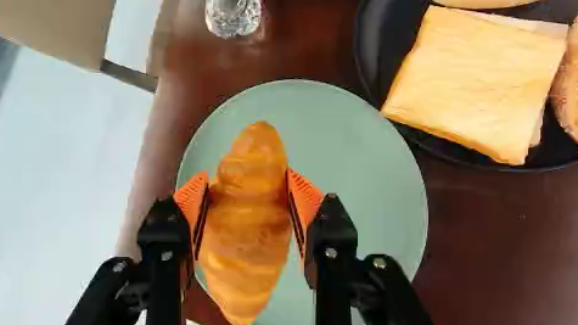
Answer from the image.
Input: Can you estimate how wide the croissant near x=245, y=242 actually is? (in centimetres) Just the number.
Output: 4.7
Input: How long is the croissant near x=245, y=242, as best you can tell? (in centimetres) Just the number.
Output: 12.0
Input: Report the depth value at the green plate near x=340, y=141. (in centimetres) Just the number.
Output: 29.9
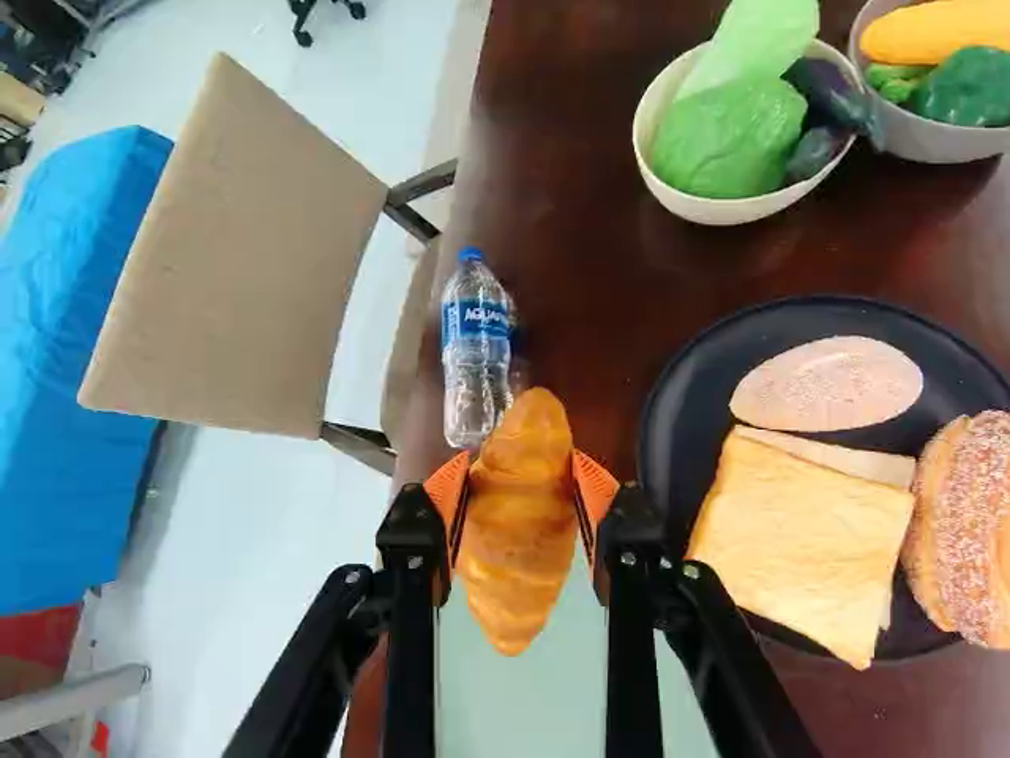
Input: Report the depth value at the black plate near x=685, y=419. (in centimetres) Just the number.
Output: 31.2
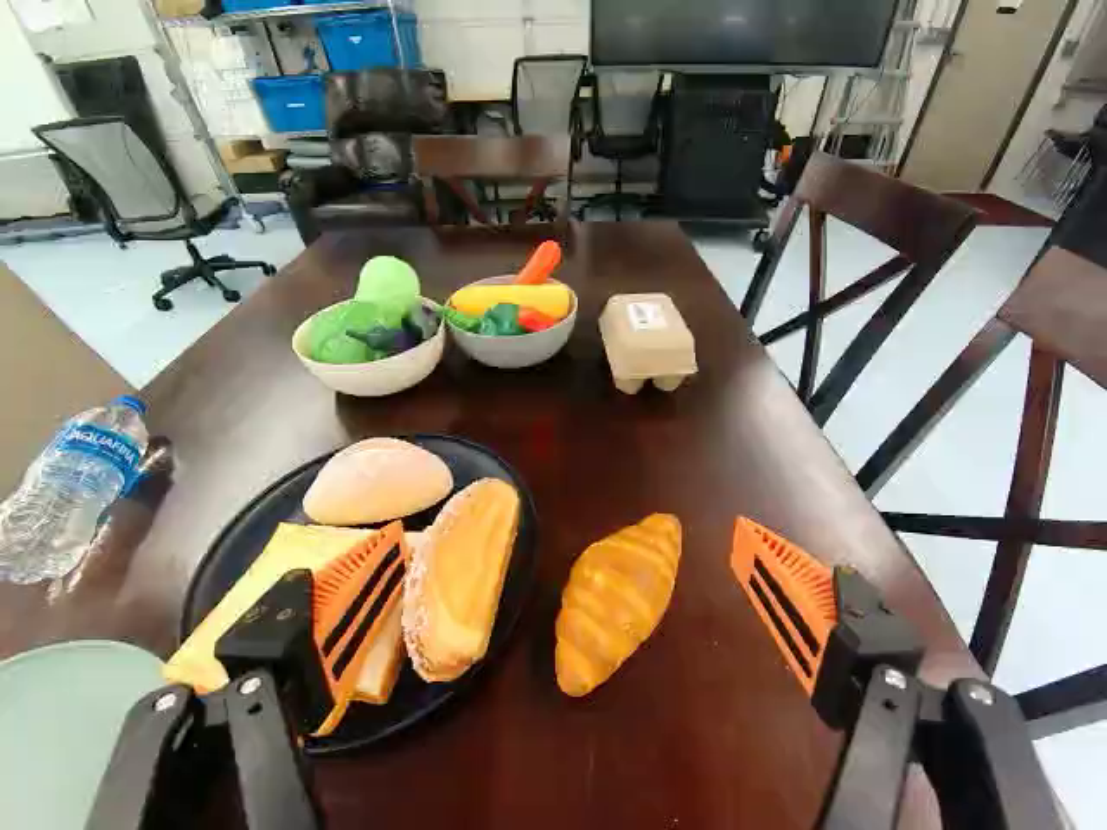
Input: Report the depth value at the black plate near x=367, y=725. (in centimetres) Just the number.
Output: 24.0
